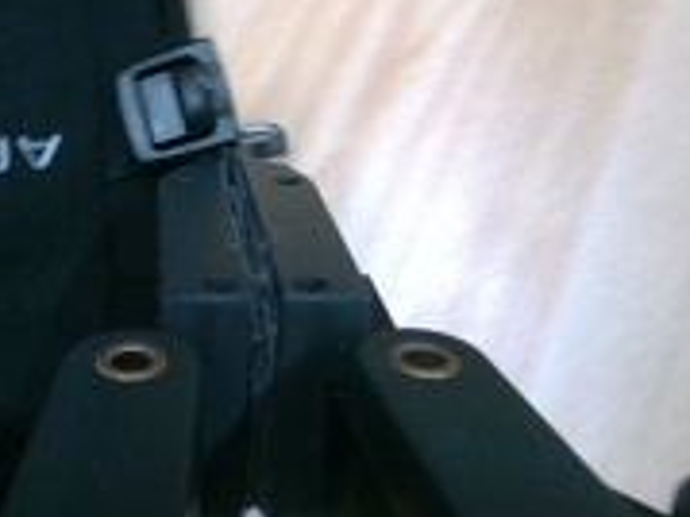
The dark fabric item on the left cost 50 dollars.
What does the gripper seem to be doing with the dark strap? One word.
Gripping

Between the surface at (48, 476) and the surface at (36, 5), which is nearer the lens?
The surface at (48, 476).

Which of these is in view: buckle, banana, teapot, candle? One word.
Buckle

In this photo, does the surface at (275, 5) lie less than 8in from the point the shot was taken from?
Yes.

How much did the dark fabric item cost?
The dark fabric item cost 50 dollars.

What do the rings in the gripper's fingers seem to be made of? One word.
Metal

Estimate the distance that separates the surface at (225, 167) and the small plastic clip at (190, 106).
0.4in.

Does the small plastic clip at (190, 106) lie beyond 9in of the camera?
No.

